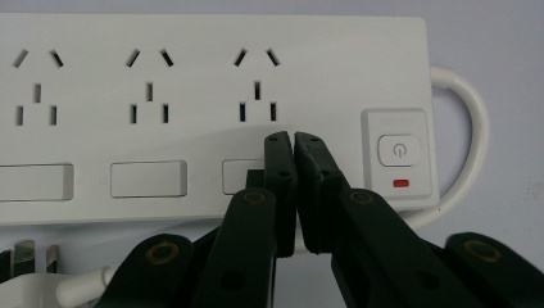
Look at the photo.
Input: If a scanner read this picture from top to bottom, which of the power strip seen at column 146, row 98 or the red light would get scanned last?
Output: the red light
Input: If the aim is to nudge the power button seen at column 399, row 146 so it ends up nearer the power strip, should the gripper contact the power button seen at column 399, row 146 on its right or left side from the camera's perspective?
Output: right
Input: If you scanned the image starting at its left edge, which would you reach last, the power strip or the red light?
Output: the red light
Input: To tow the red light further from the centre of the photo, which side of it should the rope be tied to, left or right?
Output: right
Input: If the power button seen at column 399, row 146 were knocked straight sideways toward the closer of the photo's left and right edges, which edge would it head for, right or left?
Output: right
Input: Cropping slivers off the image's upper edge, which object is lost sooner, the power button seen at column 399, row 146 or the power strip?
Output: the power strip
